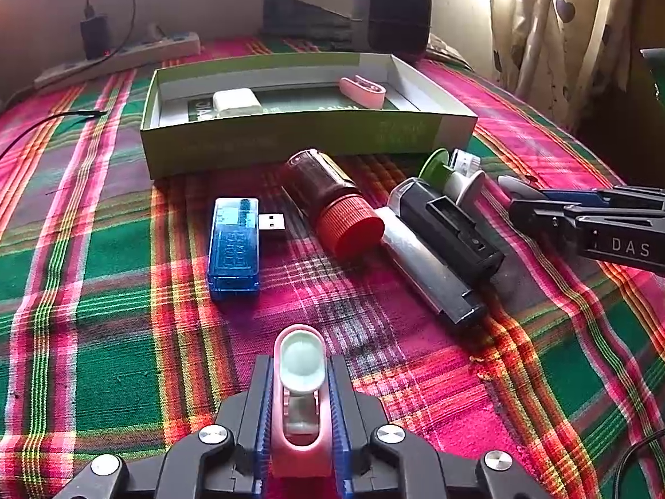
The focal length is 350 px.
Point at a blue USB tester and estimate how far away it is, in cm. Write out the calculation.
Pixel: (234, 245)
Edges: (209, 248), (259, 248)
Apparent size = 259 - 209 = 50 px
Physical size ≈ 2.2 cm
Distance = focal length · physical size / apparent size = 350 · 2.2 / 50 = 15.4 cm
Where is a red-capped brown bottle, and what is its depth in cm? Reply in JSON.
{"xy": [332, 202], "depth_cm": 15.6}
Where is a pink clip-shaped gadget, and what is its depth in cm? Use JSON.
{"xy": [300, 392], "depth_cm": 10.2}
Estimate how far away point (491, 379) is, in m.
0.129
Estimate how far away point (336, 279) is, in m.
0.162
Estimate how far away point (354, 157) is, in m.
0.233
